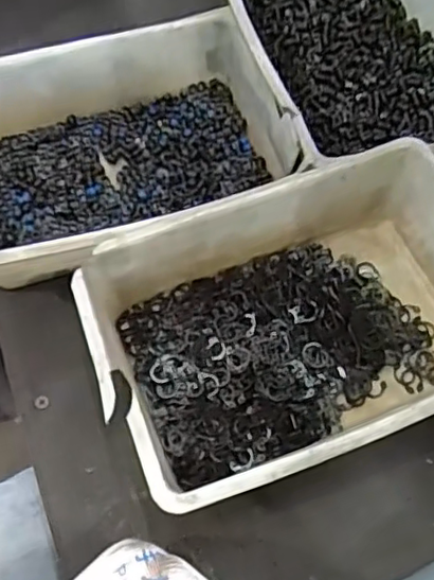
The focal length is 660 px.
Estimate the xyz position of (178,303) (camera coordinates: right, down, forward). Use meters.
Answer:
(-0.022, 0.008, 0.375)

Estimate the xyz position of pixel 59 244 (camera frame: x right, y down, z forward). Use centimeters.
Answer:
(-8.1, -2.3, 34.2)

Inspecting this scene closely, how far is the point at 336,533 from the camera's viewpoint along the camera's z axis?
320 mm

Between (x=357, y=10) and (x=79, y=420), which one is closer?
(x=79, y=420)

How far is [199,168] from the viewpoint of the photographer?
42.9cm

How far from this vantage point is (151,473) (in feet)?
0.909

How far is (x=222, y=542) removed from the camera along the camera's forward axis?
1.039 ft

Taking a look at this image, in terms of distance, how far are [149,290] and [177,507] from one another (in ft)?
0.447

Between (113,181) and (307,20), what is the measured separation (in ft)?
0.597

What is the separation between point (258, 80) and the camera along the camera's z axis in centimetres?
40.8

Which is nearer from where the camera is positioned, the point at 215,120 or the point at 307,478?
the point at 307,478

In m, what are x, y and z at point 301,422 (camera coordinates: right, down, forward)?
(0.043, 0.068, 0.335)

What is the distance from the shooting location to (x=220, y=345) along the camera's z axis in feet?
1.174

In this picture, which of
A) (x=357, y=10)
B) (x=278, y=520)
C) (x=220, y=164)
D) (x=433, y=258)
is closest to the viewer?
(x=278, y=520)

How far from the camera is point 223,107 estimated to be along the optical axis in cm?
44.9

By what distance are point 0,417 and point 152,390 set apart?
34.31 inches

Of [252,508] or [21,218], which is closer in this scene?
[252,508]

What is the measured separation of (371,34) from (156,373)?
285 mm

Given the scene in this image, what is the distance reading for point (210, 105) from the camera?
0.450 metres

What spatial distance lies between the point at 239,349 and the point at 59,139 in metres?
0.188

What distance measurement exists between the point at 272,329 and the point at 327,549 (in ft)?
0.384

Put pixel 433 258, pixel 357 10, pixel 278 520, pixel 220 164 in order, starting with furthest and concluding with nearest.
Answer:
1. pixel 357 10
2. pixel 220 164
3. pixel 433 258
4. pixel 278 520

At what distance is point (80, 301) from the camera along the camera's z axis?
32.1 cm
